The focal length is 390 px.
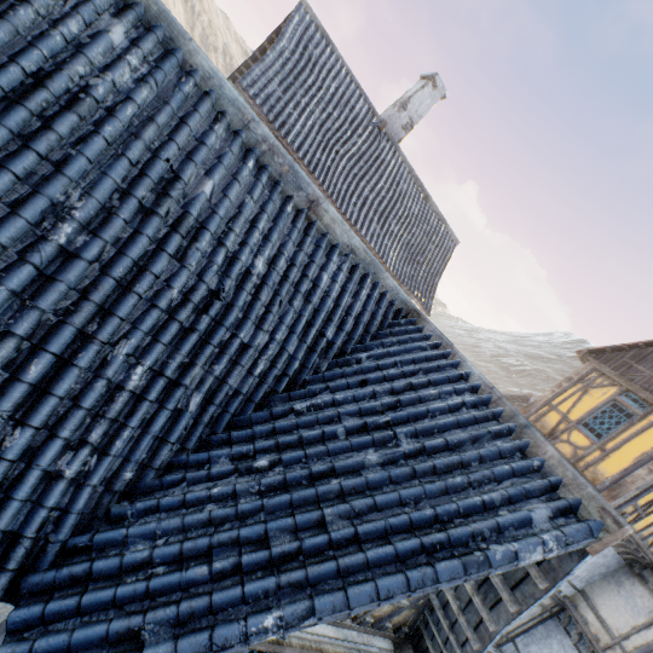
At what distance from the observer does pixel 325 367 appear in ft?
13.8

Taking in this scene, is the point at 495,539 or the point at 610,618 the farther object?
the point at 610,618

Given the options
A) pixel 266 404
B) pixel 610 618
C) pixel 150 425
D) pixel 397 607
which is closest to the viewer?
pixel 150 425

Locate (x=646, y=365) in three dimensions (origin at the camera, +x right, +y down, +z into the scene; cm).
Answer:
(987, 123, 1239)

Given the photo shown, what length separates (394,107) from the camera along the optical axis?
45.7 feet

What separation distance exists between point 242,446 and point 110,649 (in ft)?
4.98

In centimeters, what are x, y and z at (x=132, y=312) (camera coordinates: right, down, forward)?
(-150, -11, 292)

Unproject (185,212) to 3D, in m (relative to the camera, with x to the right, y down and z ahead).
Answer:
(-1.16, -0.93, 3.14)

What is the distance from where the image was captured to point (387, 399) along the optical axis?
3.75 m

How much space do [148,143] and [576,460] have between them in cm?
1350

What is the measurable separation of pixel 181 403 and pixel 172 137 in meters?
2.16

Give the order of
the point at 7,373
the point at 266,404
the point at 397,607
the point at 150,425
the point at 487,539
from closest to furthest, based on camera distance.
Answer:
1. the point at 7,373
2. the point at 487,539
3. the point at 150,425
4. the point at 266,404
5. the point at 397,607

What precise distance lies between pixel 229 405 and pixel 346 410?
1.09 metres

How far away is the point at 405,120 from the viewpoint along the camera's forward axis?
13850 mm

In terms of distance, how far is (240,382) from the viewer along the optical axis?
3.57 m

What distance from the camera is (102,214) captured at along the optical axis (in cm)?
278

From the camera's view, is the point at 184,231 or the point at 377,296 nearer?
the point at 184,231

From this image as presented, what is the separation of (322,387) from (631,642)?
1451cm

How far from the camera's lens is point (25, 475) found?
2383 mm

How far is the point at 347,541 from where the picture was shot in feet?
8.57

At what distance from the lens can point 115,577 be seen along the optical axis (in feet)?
7.81

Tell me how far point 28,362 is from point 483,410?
368 centimetres
